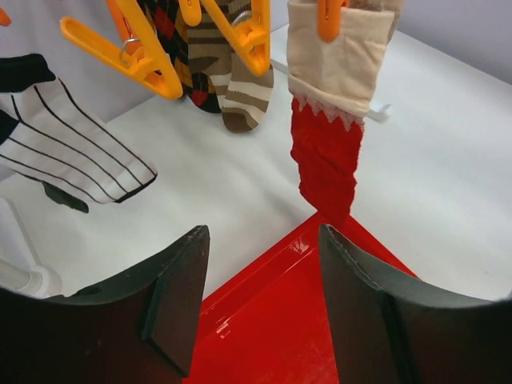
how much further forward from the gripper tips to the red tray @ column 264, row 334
1.6 inches
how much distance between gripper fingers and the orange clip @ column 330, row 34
5.7 inches
